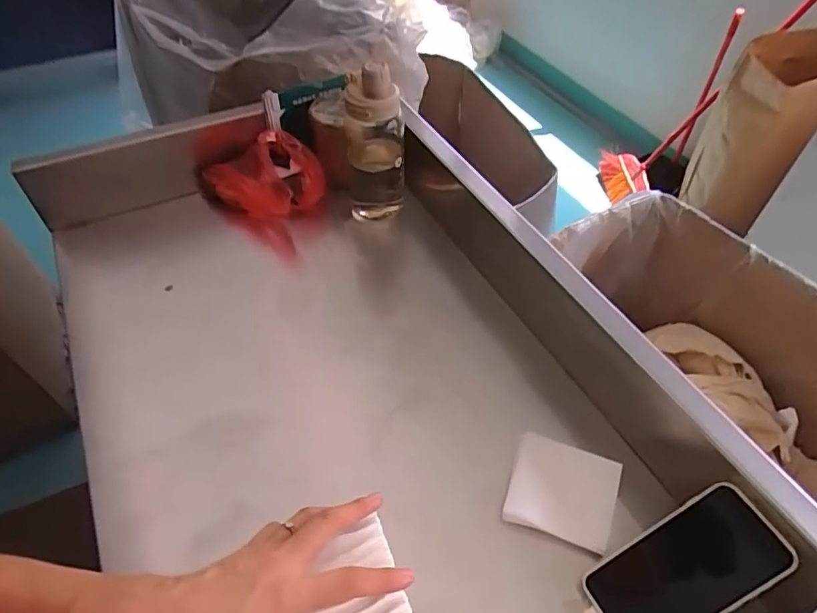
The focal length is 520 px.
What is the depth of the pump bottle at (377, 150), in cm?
69.5
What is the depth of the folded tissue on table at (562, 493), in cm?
49.8
